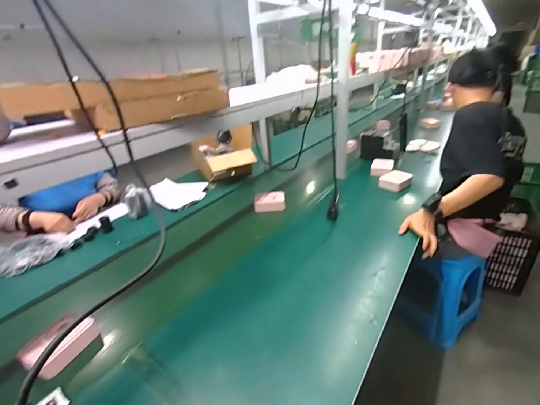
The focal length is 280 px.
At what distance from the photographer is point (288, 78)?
3.459 feet

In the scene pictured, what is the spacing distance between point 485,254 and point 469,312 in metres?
0.397

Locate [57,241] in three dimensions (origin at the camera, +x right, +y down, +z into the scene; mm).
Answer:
(-774, 142, 1018)

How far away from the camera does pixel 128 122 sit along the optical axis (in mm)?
573

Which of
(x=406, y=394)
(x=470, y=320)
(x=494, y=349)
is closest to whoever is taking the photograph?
(x=406, y=394)

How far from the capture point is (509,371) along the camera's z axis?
3.702 feet

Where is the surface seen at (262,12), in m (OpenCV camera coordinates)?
(-0.034, -0.870, 1.282)

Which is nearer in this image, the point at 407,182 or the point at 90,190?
the point at 407,182

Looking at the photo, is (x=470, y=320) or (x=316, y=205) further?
(x=470, y=320)

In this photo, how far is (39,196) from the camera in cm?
114.4

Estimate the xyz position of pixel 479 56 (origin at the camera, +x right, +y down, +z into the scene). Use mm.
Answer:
(827, -577, 1108)

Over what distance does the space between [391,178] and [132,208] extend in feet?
3.643

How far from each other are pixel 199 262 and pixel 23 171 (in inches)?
22.54

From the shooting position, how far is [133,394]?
54.6 centimetres

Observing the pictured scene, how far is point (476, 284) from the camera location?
4.383 feet

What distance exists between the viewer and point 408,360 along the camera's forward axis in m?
1.164

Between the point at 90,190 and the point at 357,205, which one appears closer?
the point at 357,205

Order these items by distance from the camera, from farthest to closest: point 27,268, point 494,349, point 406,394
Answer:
point 494,349
point 406,394
point 27,268

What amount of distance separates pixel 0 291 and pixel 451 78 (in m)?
1.839

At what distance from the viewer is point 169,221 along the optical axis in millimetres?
1140

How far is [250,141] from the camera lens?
1.465 m

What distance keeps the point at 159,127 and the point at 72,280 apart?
0.629 metres

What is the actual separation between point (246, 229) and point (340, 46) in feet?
2.689
